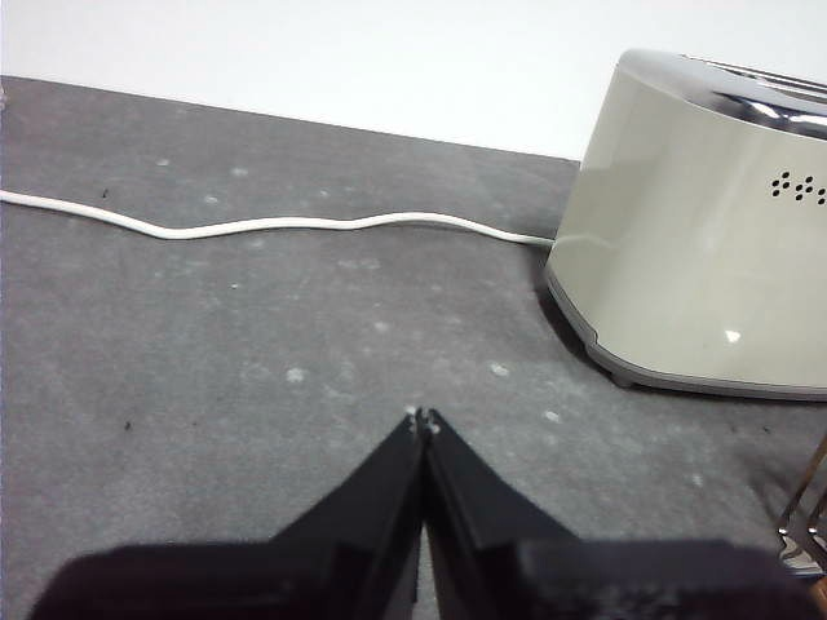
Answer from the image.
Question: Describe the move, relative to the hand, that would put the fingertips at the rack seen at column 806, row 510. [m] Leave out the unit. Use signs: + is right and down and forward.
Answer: [0.203, 0.136, 0.139]

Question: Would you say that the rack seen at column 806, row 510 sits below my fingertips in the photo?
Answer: yes

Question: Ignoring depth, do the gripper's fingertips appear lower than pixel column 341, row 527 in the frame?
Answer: no

